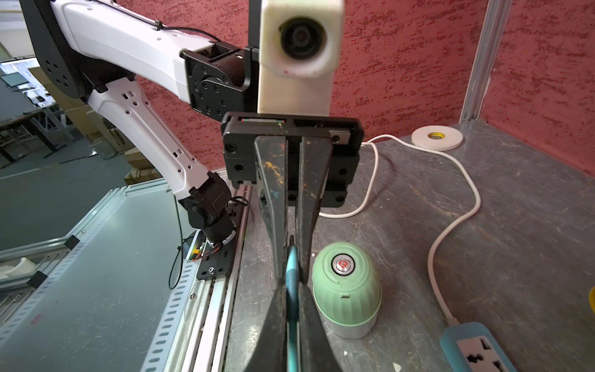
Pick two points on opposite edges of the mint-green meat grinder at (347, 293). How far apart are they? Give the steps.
Physical span ≈ 12.4 cm
Opposite edges: (332, 243), (361, 337)
Span in the image = √((361 − 332)² + (337 − 243)²) = 98 px
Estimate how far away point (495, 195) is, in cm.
41.7
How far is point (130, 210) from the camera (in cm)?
67.2
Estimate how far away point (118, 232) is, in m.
0.598
